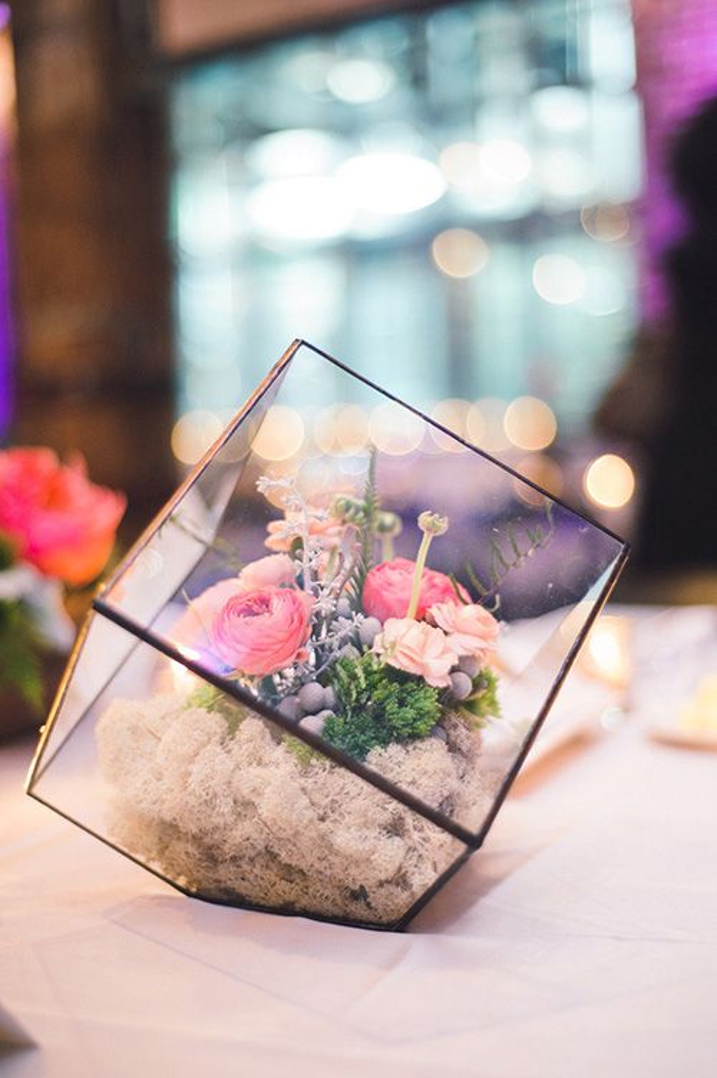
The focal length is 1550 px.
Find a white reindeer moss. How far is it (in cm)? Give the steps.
Location: (283, 812)
Opposite edges: (105, 777), (461, 843)
Apparent size = √((461 - 105)² + (843 - 777)²) = 362 px
Physical size ≈ 14.3 cm
Depth = focal length × physical size / apparent size = 1550 × 14.3 / 362 = 61.2 cm
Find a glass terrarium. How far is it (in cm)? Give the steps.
Location: (324, 655)
Opposite edges: (139, 862), (496, 462)
Apparent size = √((496 - 139)² + (862 - 462)²) = 536 px
Physical size ≈ 21.6 cm
Depth = focal length × physical size / apparent size = 1550 × 21.6 / 536 = 62.5 cm
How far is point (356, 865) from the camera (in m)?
0.605
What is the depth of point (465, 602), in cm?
62.8
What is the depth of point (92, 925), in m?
0.639
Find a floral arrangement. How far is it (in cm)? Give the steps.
Location: (324, 683)
Opposite edges: (212, 898), (428, 511)
Apparent size = √((428 - 212)² + (898 - 511)²) = 443 px
Physical size ≈ 17.5 cm
Depth = focal length × physical size / apparent size = 1550 × 17.5 / 443 = 61.2 cm
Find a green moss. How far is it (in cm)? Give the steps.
Location: (377, 706)
Opposite edges: (336, 706), (439, 707)
Apparent size = √((439 - 336)² + (707 - 706)²) = 103 px
Physical size ≈ 4.0 cm
Depth = focal length × physical size / apparent size = 1550 × 4.0 / 103 = 60.2 cm
